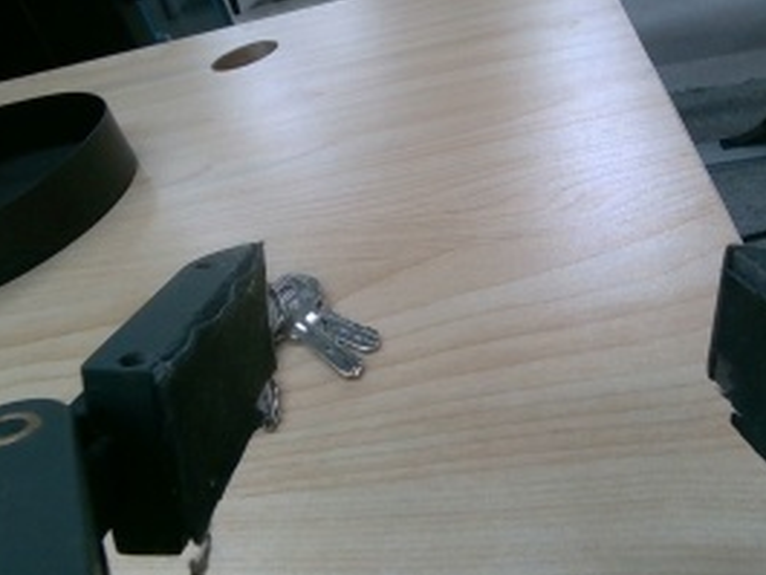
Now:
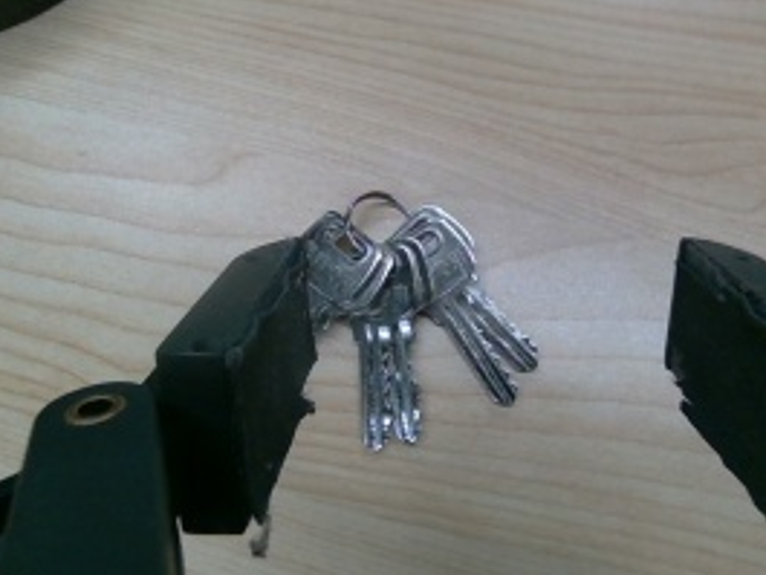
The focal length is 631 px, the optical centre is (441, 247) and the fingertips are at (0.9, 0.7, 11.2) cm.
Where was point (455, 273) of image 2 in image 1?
[304, 307]
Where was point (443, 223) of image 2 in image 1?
[299, 282]
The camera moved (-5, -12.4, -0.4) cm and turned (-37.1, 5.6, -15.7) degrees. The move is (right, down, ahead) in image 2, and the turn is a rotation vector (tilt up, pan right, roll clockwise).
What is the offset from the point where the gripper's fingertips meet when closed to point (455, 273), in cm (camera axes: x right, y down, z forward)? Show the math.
Same point in image 1: (304, 307)
Lens distortion: small
Without the rotation = (304, 307) rotated by (37.1, -5.6, 15.7) degrees = (255, -206)
Shift in y = -206 − 273 = -479 px
Pixels from centre = -206 − 247 = -453 px
Depth = (focal length × move down − pixels from centre × move ahead) ÷ shift = (631 × (-12.4) − (-453) × (-0.4)) ÷ (-479) = (-7824.4 − 181.2) ÷ (-479) = -8005.6 ÷ (-479) = 16.7 cm
Right of the camera = (x − centre x) × depth ÷ focal length = (455 − 441) × 16.7 ÷ 631 = 0.4 cm
Down from the camera = (y − centre y) × depth ÷ focal length = (273 − 247) × 16.7 ÷ 631 = 0.7 cm
From the fingertips = (right, down, depth) − fingertips = (0.4, 0.7, 16.7) − (0.9, 0.7, 11.2) = (-0.5, 0.0, 5.5) cm
Is that point where the fingertips would close? no
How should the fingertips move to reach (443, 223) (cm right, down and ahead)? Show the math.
Same point in image 1: (299, 282)
Lens distortion: small
Without the rotation = (299, 282) rotated by (37.1, -5.6, 15.7) degrees = (252, -246)
Shift in y = -246 − 223 = -469 px
Pixels from centre = -246 − 247 = -493 px
Depth = (focal length × move down − pixels from centre × move ahead) ÷ shift = (631 × (-12.4) − (-493) × (-0.4)) ÷ (-469) = (-7824.4 − 197.2) ÷ (-469) = -8021.6 ÷ (-469) = 17.1 cm
Right of the camera = (x − centre x) × depth ÷ focal length = (443 − 441) × 17.1 ÷ 631 = 0.1 cm
Down from the camera = (y − centre y) × depth ÷ focal length = (223 − 247) × 17.1 ÷ 631 = -0.7 cm
From the fingertips = (right, down, depth) − fingertips = (0.1, -0.7, 17.1) − (0.9, 0.7, 11.2) = (-0.8, -1.4, 5.9) cm
Is that point where the fingertips would close? no
